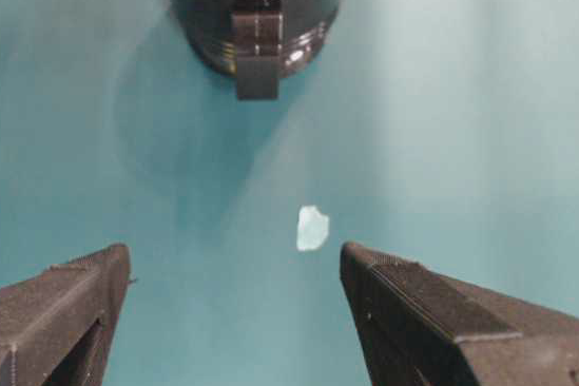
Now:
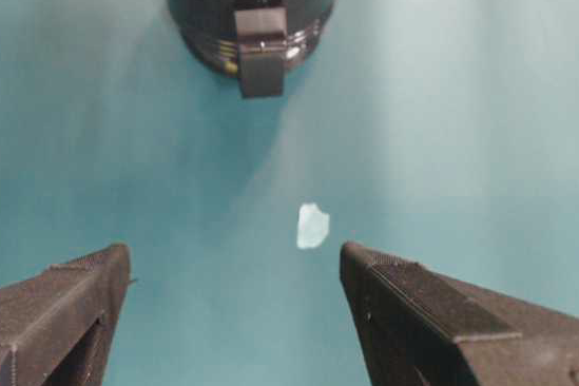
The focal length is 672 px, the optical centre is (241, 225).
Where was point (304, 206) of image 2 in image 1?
[303, 208]
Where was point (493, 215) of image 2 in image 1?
[492, 216]
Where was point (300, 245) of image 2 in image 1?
[299, 246]
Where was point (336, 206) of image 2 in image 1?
[336, 206]
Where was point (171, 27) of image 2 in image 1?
[171, 29]
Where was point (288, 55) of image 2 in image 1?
[292, 57]
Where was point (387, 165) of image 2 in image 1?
[387, 166]
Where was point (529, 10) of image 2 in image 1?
[529, 11]
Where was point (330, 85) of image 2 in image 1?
[330, 87]
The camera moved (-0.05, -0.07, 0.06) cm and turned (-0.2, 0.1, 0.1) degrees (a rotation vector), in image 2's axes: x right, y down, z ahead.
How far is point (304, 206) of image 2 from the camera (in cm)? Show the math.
In image 1: (303, 208)
Lens distortion: small
Without the rotation = (303, 208) rotated by (0.2, -0.1, -0.1) degrees = (302, 206)
Disparity in x = 302 - 304 = -2 px, too small to triangulate
Estimated depth ~ 27.0 cm
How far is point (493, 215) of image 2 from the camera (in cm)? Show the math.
In image 1: (492, 216)
Lens distortion: small
Without the rotation = (492, 216) rotated by (0.2, -0.1, -0.1) degrees = (491, 213)
Disparity in x = 491 - 493 = -2 px, too small to triangulate
Estimated depth ~ 26.7 cm
